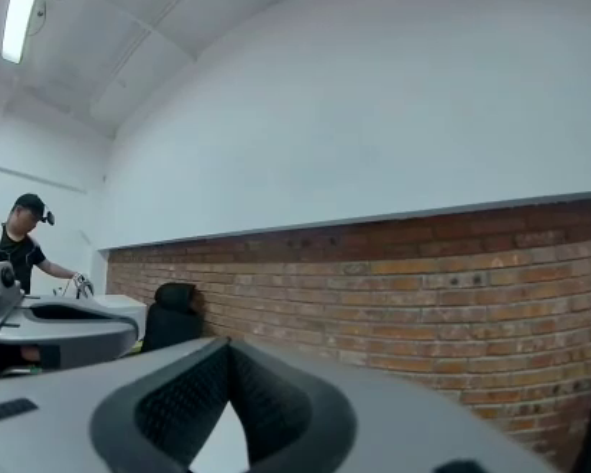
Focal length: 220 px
<question>is the camera less than 1000 mm away from pixel column 417, row 256
A: Yes
B: No</question>
<answer>A</answer>
<question>What's the z-distance of pixel column 360, row 128 from the camera?
A: 813 mm
B: 454 mm
C: 1457 mm
D: 2609 mm</question>
<answer>A</answer>
<question>Distance from pixel column 374, row 291 to pixel column 396, row 306?
A: 99 mm
B: 194 mm</question>
<answer>A</answer>
<question>Measure how much further back pixel column 148, row 173 is relative to pixel column 396, row 306.
A: 1251 mm
B: 288 mm
C: 600 mm</question>
<answer>C</answer>
<question>Depth estimate for pixel column 269, row 236, please.
A: 1060 mm
B: 647 mm</question>
<answer>A</answer>
<question>Distance from pixel column 373, row 322 to pixel column 360, row 128?
A: 431 mm
B: 251 mm
C: 741 mm</question>
<answer>C</answer>
